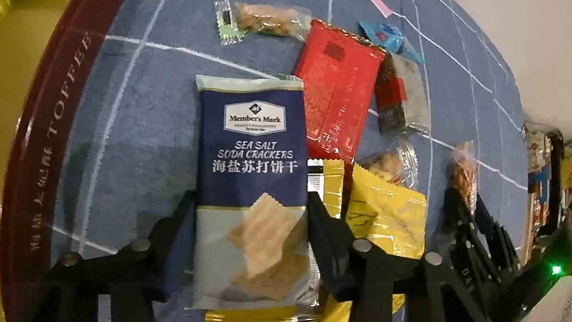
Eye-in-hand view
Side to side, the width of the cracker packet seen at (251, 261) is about 50 mm.
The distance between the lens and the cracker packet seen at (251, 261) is 100 mm.
